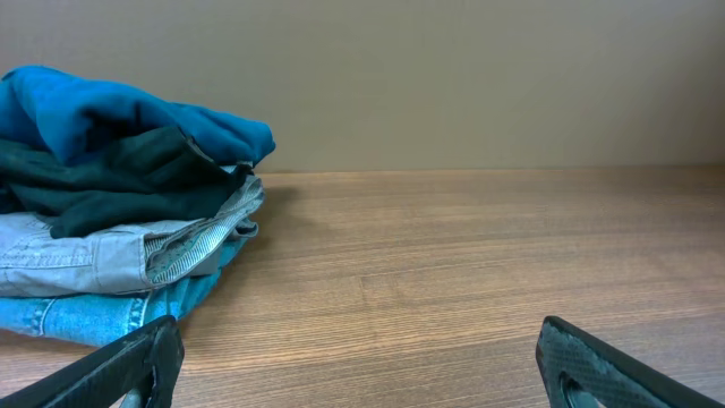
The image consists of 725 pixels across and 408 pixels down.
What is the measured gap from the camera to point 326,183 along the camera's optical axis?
1.923ft

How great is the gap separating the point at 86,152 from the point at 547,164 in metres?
0.716

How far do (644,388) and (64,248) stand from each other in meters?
0.334

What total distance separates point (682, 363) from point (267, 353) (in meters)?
0.356

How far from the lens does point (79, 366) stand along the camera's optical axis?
6.6 centimetres

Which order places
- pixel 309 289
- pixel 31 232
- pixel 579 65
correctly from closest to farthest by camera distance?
pixel 31 232, pixel 309 289, pixel 579 65

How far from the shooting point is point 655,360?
0.316 m

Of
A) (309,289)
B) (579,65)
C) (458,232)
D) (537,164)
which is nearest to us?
(309,289)

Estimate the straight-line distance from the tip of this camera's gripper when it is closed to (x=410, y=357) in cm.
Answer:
23.2

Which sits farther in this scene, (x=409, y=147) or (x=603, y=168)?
(x=603, y=168)

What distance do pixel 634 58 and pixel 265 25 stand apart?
2.012 feet

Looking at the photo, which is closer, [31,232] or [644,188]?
[31,232]

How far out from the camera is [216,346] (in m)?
0.300

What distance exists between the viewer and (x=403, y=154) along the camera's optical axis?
25.13 inches

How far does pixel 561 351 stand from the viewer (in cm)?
8.5

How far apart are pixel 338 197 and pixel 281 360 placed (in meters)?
0.288

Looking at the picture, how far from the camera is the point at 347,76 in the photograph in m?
0.551

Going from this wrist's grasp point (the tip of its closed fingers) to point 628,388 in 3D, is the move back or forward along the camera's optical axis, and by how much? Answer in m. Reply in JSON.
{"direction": "back", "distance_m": 0.031}

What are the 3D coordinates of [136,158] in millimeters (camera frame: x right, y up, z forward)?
(-183, 38, 295)

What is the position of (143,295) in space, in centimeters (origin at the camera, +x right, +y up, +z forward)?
(-17.3, -7.1, 28.7)

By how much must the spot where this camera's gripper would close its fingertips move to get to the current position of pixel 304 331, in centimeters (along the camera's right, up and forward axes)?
(-5.1, -7.7, 22.5)

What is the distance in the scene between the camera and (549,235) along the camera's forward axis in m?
0.490

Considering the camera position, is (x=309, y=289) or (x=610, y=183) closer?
(x=309, y=289)

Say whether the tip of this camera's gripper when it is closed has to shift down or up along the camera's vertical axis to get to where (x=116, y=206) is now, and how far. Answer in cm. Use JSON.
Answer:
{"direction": "up", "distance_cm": 3.2}

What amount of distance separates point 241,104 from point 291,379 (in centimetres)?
40.6

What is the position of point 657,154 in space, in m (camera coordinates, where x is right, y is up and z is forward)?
(0.608, 0.104, 0.751)

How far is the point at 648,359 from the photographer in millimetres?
316
